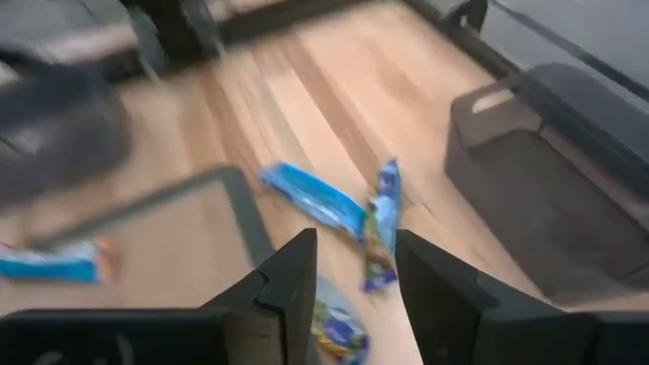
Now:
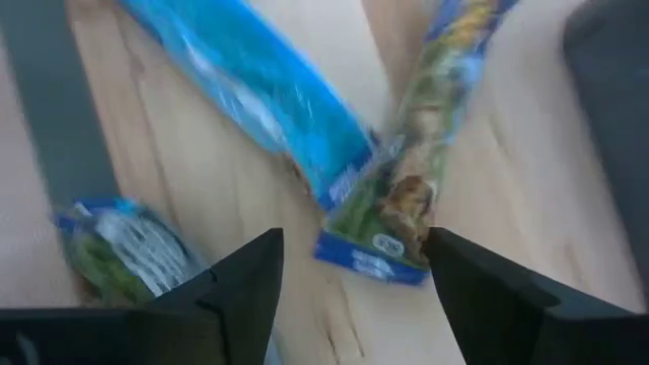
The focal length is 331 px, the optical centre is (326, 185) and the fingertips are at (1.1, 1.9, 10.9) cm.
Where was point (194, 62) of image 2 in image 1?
[304, 201]
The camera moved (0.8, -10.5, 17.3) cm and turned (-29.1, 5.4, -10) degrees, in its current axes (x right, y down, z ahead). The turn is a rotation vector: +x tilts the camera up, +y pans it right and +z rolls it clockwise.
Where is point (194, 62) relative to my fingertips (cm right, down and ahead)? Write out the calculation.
Same point in image 1: (304, 201)
Lens distortion: small
Without the rotation = (304, 201) rotated by (29.1, -5.4, 10) degrees = (281, 13)
Shift in x = 281 - 194 = 87 px
Pixels from centre = 281 - 326 = -45 px
Depth = (focal length · move right - pixels from centre · move ahead) / shift = (331 · 0.8 - (-45) · 17.3) / 87 = (264.8 - (-778.5)) / 87 = 1043.3 / 87 = 12.0 cm
Right of the camera = (x - centre x) · depth / focal length = (194 - 326) · 12.0 / 331 = -4.8 cm
Down from the camera = (y - centre y) · depth / focal length = (62 - 185) · 12.0 / 331 = -4.5 cm
From the fingertips = (right, down, depth) - fingertips = (-4.8, -4.5, 12.0) - (1.1, 1.9, 10.9) = (-5.9, -6.4, 1.1) cm
Is that point where the fingertips would close? no
